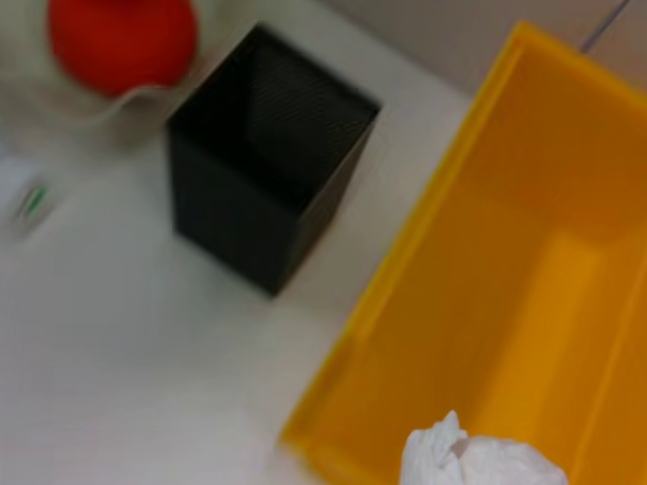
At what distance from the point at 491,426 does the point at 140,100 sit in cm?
28.4

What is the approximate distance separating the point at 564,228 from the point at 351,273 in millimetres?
141

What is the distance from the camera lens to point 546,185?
38.7 cm

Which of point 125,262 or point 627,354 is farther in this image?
point 125,262

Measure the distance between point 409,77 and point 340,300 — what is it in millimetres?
173

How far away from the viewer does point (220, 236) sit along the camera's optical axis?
0.331m

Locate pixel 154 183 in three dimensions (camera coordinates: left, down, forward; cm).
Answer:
(10.0, -3.5, 38.1)

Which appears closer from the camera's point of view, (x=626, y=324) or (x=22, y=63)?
(x=626, y=324)

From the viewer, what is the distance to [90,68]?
0.371 m

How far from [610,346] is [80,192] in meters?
0.302

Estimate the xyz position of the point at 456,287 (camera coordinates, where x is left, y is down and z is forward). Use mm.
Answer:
(-80, 27, 383)

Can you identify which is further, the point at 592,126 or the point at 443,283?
the point at 443,283

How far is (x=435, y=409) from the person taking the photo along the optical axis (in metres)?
0.353

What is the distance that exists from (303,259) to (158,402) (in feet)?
0.369

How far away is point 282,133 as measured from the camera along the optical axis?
1.141 feet

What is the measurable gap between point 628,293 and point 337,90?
191 mm

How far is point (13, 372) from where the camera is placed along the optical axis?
0.326 meters

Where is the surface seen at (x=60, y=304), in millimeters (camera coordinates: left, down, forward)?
(139, 33, 343)

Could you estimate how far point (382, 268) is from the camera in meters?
0.252

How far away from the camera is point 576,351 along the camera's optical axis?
36.3cm

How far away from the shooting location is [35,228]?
14.08 inches
